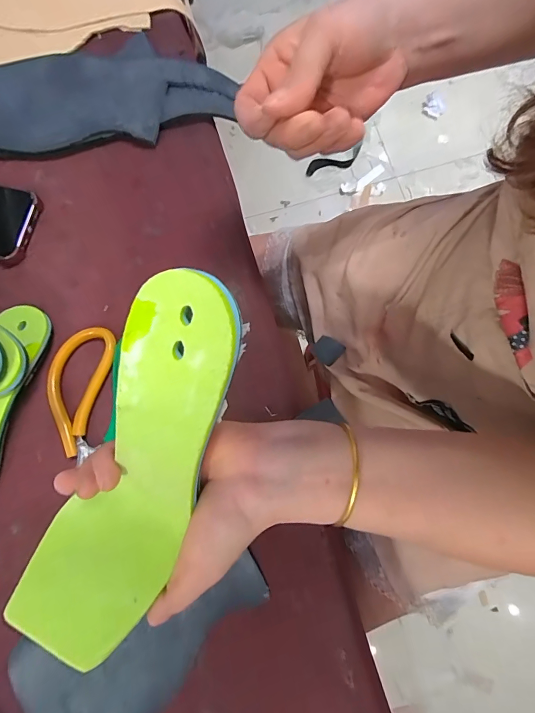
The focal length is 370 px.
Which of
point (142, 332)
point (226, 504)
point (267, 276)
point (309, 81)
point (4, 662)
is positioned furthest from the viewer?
point (267, 276)

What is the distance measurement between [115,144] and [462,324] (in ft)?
1.248

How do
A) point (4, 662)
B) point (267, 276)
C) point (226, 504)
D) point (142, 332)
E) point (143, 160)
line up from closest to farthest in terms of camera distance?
point (142, 332), point (226, 504), point (4, 662), point (143, 160), point (267, 276)

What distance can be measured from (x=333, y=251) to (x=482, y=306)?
0.182 metres

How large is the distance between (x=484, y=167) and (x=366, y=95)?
108.0 cm

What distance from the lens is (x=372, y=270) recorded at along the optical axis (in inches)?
16.21

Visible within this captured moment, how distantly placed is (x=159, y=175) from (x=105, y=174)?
5.7cm

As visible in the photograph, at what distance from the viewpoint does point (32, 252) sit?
35.6cm

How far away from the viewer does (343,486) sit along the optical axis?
199mm

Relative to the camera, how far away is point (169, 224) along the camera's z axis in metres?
0.365

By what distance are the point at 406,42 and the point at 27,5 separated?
0.407 m

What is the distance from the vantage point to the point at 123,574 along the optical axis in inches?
8.58

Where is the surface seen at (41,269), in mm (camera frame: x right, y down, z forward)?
(-214, -82, 352)

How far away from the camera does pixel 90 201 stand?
0.374 metres

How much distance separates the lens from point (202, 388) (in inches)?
6.57

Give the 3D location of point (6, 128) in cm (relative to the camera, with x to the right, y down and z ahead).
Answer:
(-26.2, -22.9, 37.4)

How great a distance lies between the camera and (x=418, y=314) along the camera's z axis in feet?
1.209

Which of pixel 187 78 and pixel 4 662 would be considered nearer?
pixel 4 662

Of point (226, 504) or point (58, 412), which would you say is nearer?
point (226, 504)

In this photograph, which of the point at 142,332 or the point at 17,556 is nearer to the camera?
the point at 142,332

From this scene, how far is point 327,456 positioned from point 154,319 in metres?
0.117

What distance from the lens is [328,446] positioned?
20.8cm

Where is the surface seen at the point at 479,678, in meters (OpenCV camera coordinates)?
(0.482, 0.735, 0.840)
